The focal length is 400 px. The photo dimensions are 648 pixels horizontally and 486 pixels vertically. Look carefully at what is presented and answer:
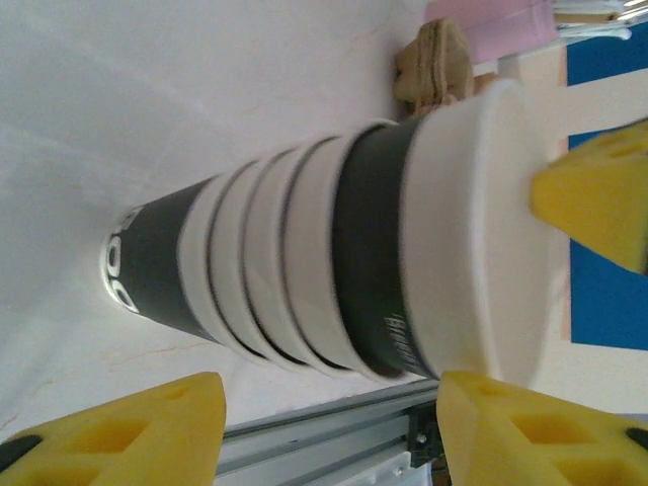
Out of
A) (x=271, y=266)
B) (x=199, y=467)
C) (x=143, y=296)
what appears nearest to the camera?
(x=199, y=467)

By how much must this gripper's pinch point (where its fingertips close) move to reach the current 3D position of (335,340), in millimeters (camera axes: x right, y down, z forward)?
(1, -10, 8)

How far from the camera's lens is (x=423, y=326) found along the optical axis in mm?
84

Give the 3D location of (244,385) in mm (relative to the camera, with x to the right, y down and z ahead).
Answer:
(-56, 101, 280)

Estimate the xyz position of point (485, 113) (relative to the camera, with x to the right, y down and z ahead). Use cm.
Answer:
(3.3, -2.6, 8.1)

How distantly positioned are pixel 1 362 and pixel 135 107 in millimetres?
143

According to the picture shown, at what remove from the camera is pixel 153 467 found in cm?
5.9

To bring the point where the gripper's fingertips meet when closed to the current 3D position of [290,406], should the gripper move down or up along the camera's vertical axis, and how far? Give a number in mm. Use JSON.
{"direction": "down", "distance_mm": 96}

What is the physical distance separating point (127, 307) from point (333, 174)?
16.1cm

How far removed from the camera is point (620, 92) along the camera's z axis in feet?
2.533

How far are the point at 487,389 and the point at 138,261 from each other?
0.146m

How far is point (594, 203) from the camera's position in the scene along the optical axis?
0.119m

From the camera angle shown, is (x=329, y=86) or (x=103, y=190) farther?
(x=329, y=86)

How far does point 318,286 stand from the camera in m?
0.098

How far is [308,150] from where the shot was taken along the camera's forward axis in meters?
0.115

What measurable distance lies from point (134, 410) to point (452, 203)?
0.071 m

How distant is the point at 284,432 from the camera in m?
0.310

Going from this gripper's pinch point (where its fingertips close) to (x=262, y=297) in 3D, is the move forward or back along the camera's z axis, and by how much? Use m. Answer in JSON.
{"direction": "forward", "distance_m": 0.019}

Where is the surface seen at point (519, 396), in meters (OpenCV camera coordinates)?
(0.037, 0.029, 0.075)

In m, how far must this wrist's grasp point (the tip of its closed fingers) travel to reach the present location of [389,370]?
0.021

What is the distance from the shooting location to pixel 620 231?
0.115 metres

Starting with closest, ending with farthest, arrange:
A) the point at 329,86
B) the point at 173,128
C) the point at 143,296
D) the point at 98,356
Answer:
the point at 143,296 → the point at 98,356 → the point at 173,128 → the point at 329,86

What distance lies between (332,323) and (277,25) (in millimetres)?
297

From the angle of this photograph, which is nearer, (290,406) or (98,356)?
(98,356)

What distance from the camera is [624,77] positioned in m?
0.773

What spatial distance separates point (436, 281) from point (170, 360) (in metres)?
0.204

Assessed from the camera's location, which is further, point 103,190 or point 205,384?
point 103,190
